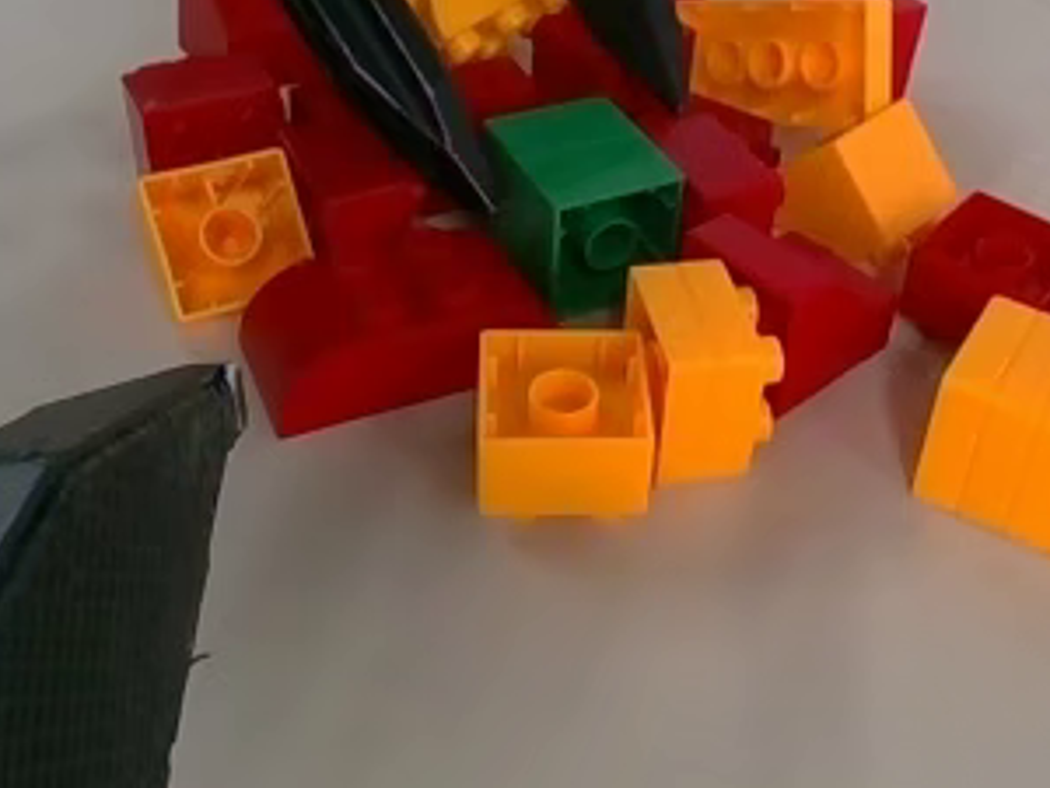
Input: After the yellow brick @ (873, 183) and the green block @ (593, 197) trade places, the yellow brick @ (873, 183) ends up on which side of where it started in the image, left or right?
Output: left
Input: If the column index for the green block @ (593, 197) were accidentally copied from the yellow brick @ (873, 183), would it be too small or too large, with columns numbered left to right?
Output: too large
